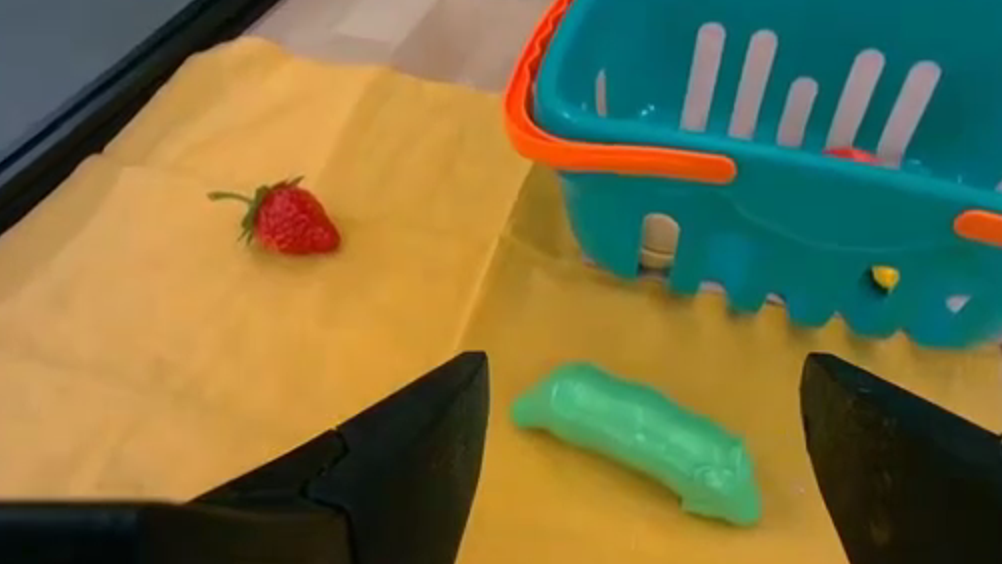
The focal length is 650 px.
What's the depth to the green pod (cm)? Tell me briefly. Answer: The camera is 21.4 centimeters from the green pod.
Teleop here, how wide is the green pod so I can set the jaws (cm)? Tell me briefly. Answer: I'd say 2.7 centimeters.
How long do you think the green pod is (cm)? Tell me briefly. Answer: 8.2 centimeters.
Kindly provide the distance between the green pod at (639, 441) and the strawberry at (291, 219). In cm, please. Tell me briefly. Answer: Best guess: 17.2 centimeters.
